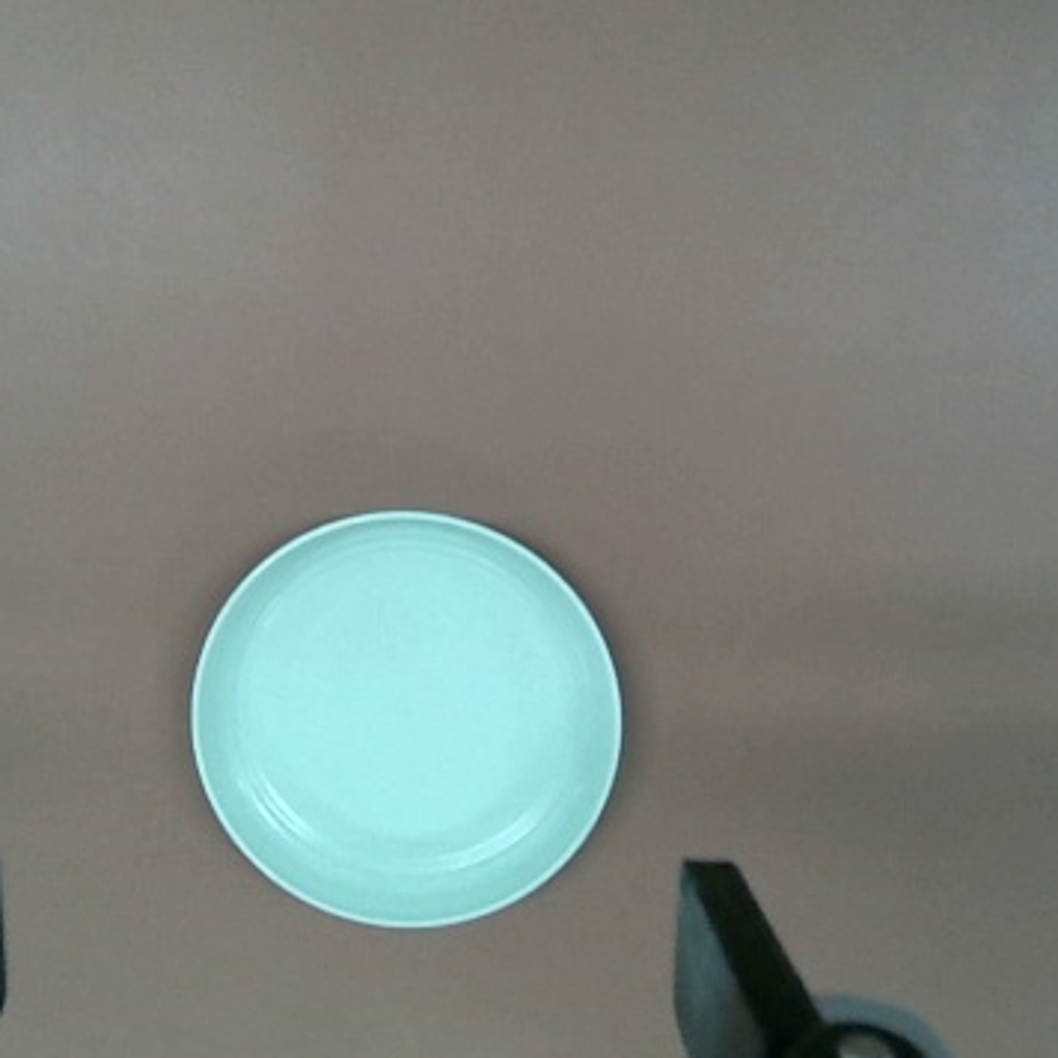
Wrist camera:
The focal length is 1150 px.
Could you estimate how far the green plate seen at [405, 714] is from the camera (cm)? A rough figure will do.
Roughly 55 centimeters.
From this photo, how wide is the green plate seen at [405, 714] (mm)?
Roughly 201 millimeters.
